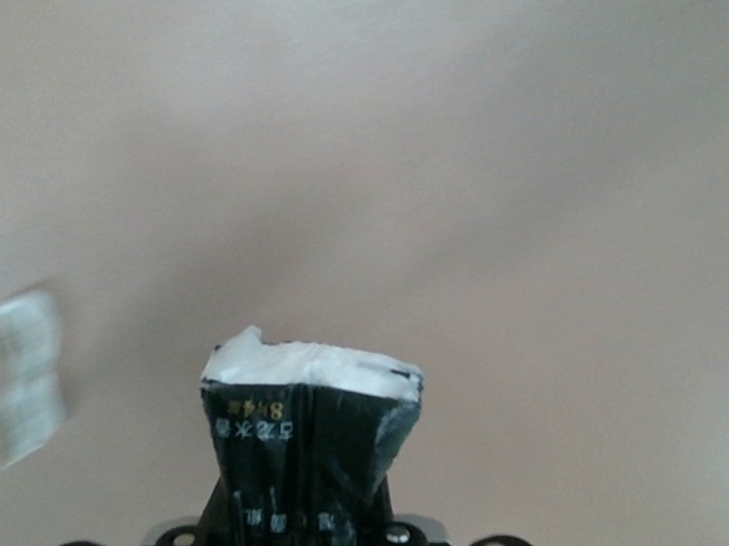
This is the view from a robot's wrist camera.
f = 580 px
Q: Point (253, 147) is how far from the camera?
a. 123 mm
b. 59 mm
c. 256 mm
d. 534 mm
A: c
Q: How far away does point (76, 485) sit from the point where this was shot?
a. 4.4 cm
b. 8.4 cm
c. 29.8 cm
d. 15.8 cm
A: c
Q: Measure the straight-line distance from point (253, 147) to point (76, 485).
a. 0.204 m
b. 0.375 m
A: a
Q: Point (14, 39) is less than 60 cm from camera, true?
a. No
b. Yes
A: b
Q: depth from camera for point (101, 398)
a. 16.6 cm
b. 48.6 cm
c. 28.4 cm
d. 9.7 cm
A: c
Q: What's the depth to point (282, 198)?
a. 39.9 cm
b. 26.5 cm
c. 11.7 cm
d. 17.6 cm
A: b
